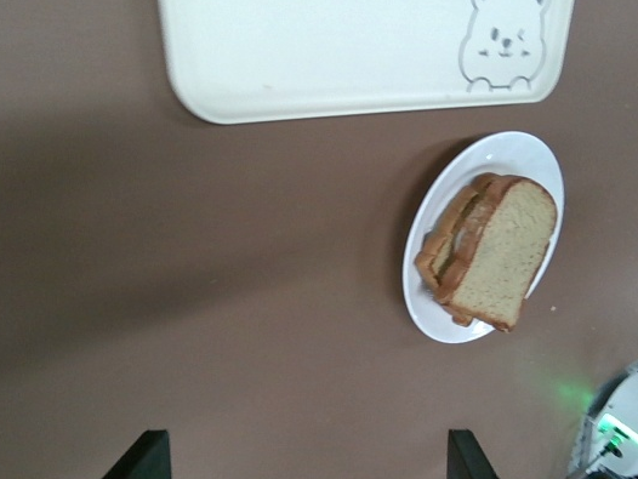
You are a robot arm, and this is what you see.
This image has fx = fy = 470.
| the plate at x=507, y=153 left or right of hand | right |
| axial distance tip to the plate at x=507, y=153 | 29.7 centimetres |
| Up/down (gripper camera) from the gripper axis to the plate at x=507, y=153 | up |
